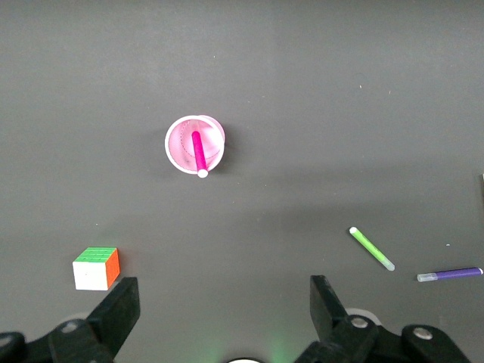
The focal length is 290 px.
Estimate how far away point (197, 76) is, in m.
0.513
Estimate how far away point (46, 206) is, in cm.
57.4
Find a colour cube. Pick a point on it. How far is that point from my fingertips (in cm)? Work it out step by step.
Where the fingertips would meet: pixel (225, 295), depth ≈ 16.4 cm
Colour cube: pixel (97, 268), depth ≈ 54.5 cm
Forward = object depth - fingertip depth = 54.5 - 16.4 = 38.1 cm
Right of the fingertips ≈ -26.5 cm
Down from the fingertips ≈ 9.4 cm
Straight-line distance = sqrt(forward^2 + right^2 + down^2) = sqrt(38.1^2 + (-26.5)^2 + 9.4^2) = 47.4 cm
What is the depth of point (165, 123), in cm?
53.4
